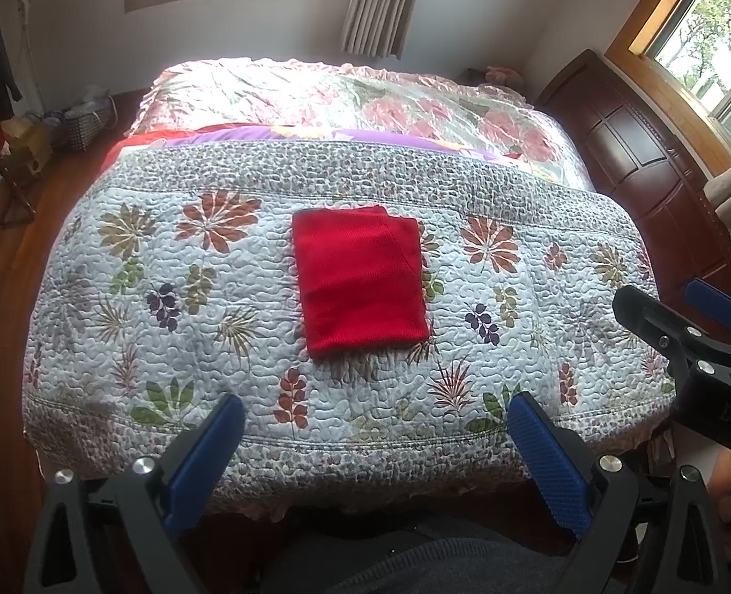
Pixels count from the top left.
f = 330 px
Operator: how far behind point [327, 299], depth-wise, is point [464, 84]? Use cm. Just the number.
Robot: 125.4
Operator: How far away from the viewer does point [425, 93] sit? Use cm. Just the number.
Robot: 131.9
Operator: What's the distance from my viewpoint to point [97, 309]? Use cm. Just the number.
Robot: 47.1
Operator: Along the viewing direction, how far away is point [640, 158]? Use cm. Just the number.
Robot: 97.0
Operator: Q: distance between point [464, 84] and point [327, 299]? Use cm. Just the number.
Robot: 205.4
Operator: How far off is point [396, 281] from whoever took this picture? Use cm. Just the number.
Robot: 60.9
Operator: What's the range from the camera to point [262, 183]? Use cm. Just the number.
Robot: 65.3
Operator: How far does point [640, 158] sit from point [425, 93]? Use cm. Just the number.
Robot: 104.9
